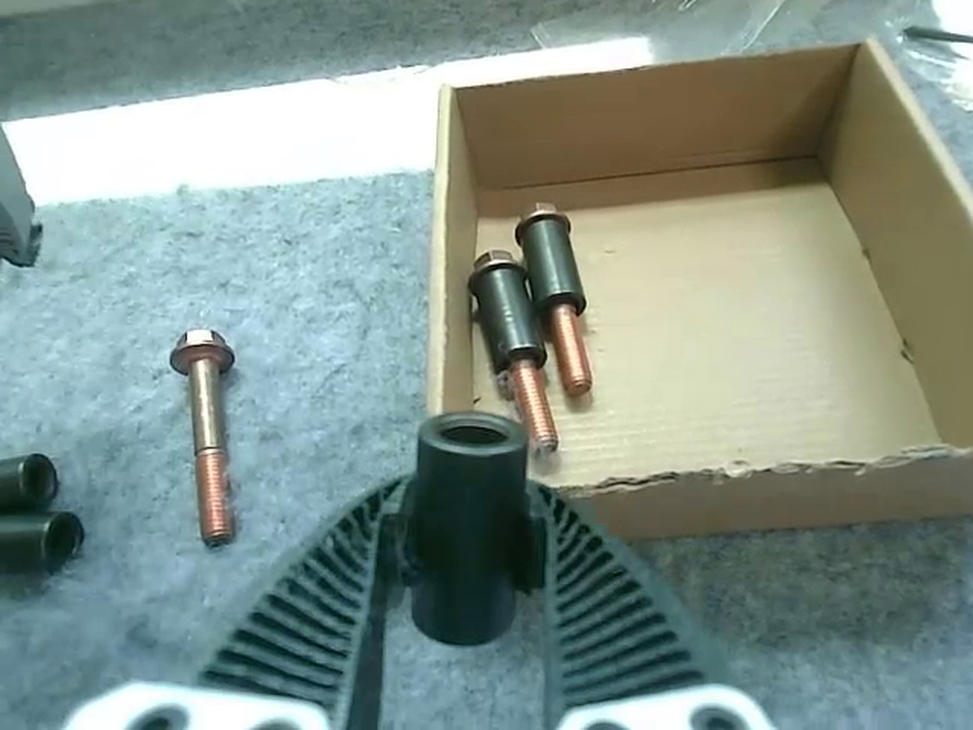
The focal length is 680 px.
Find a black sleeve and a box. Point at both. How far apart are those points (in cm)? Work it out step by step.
Black sleeve: at (473, 458), depth ≈ 10.8 cm
Box: at (669, 92), depth ≈ 24.9 cm
Difference in the image plane ≈ 13.1 cm
Depth difference = 24.9 − 10.8 = 14.1 cm
Distance = √(difference in the image plane² + depth difference²) = √(13.1² + 14.1²) = 19.2 cm
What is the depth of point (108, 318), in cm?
26.7
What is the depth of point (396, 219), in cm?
28.3
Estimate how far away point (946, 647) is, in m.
0.178
